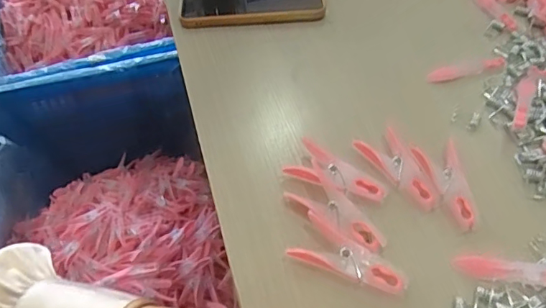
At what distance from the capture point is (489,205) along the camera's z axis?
356 mm

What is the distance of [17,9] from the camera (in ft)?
3.756

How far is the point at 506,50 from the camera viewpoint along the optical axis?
0.474 meters

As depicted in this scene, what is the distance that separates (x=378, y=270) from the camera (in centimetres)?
32.3

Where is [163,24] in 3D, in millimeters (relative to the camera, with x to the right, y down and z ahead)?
(-263, -310, 1156)

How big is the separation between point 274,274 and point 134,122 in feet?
2.736

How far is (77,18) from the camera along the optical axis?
1073mm

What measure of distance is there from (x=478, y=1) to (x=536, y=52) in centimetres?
10.2

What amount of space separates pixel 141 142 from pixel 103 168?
0.112 metres

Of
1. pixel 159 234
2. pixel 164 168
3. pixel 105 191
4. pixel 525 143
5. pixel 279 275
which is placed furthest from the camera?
pixel 164 168

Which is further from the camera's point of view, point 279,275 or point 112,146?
point 112,146

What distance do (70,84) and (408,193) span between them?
0.834 metres

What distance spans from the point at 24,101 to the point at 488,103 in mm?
905

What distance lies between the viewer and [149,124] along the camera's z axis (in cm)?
109.8

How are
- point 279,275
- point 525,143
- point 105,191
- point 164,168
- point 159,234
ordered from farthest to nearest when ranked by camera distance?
point 164,168
point 105,191
point 159,234
point 525,143
point 279,275

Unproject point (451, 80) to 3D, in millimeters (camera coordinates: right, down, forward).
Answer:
(166, -69, 453)

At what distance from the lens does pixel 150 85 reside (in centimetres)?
103.2

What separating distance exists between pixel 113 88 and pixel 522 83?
81.6 cm

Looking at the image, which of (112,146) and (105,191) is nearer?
(105,191)

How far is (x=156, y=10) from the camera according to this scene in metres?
1.151

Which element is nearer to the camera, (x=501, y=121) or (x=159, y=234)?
(x=501, y=121)

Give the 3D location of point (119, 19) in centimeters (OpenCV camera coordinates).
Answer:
(-35.4, -31.1, 110.9)

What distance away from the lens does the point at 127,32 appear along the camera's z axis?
111.7cm
